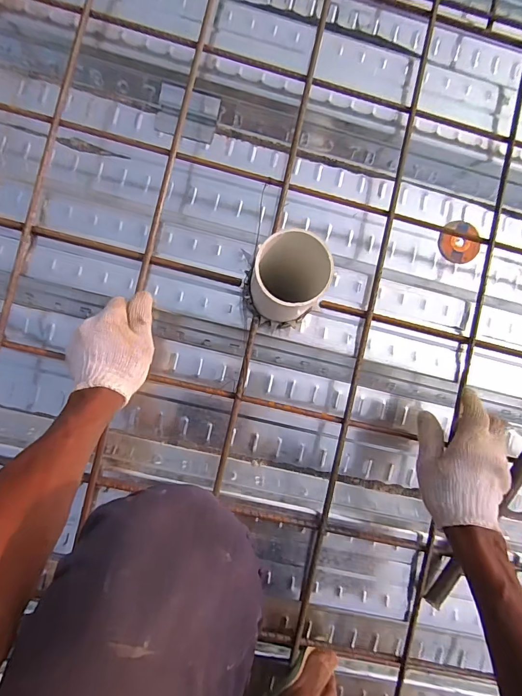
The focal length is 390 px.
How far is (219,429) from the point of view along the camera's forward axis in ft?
1.794

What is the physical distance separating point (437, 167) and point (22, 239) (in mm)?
588

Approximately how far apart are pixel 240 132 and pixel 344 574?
0.636 m

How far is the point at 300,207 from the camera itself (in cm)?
57.7

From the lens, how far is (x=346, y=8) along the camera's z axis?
0.591 metres

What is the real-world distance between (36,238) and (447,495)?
57.2cm

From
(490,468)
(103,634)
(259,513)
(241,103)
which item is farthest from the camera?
(241,103)

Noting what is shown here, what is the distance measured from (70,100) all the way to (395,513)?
751 mm

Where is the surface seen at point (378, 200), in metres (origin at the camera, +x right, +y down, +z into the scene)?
(0.180, -0.226, 0.593)

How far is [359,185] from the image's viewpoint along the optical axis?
23.13 inches

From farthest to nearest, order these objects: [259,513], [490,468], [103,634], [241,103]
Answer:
[241,103] → [259,513] → [490,468] → [103,634]

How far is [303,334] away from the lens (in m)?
0.520

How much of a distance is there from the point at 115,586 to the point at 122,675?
0.042m

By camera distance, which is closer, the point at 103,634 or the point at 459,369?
the point at 103,634

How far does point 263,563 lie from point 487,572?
261 mm

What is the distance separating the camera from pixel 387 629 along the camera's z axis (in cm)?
56.6

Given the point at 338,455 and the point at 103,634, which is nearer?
the point at 103,634

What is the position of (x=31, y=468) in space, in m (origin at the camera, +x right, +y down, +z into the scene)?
(-0.192, 0.101, 0.324)

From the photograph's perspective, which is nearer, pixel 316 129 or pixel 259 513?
pixel 259 513

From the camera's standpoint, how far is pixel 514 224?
0.614 meters

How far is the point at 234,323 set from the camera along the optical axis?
0.502m

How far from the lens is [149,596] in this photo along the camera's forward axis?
0.675ft

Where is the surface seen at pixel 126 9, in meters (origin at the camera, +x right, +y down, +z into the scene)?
(-0.186, -0.467, 0.534)
